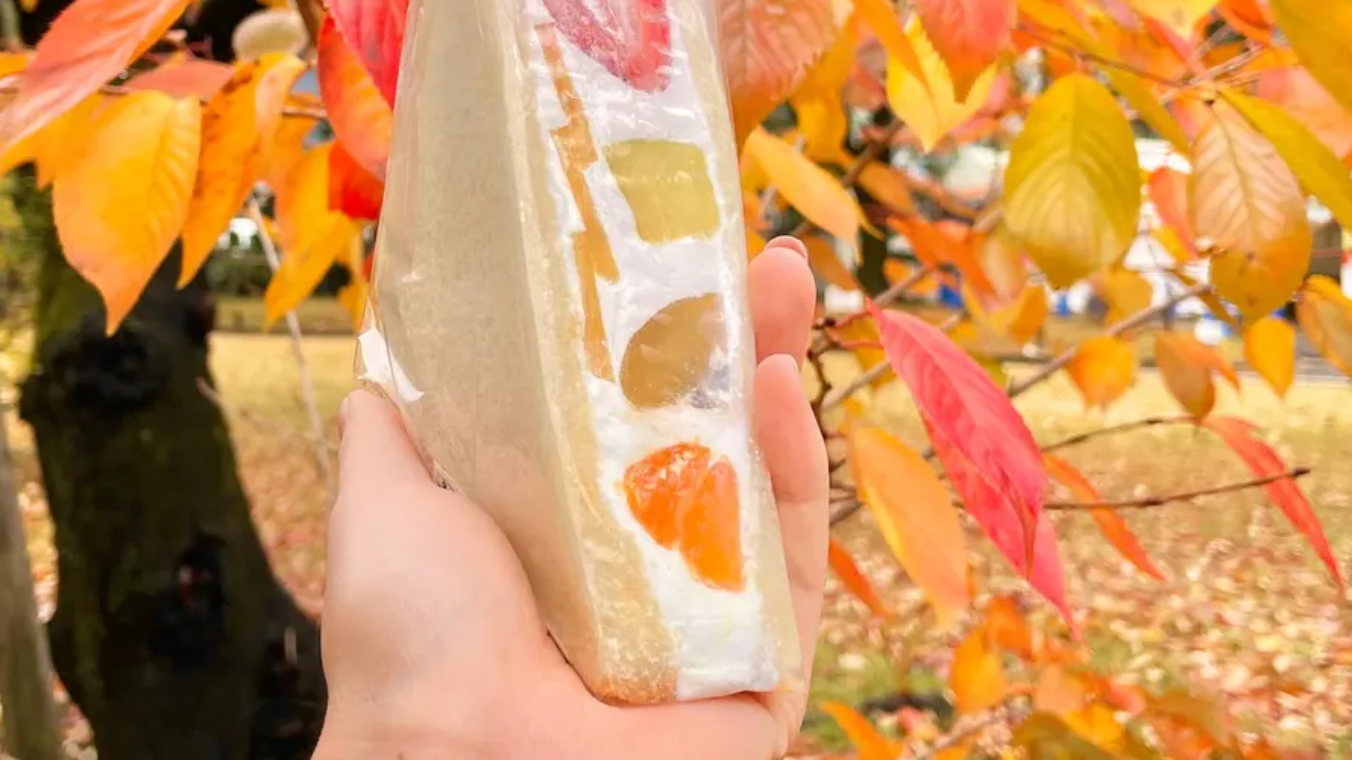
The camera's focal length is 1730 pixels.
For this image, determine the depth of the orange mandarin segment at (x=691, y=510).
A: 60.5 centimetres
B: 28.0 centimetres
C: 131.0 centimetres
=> B: 28.0 centimetres
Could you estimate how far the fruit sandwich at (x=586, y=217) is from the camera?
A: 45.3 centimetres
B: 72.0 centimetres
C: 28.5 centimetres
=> C: 28.5 centimetres
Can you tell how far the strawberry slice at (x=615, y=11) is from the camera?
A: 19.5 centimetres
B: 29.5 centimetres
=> B: 29.5 centimetres
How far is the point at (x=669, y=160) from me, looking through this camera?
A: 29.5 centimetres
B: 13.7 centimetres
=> A: 29.5 centimetres
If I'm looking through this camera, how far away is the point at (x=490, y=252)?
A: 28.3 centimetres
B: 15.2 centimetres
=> A: 28.3 centimetres
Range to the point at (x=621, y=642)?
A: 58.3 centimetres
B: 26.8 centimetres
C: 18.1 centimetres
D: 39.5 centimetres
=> B: 26.8 centimetres
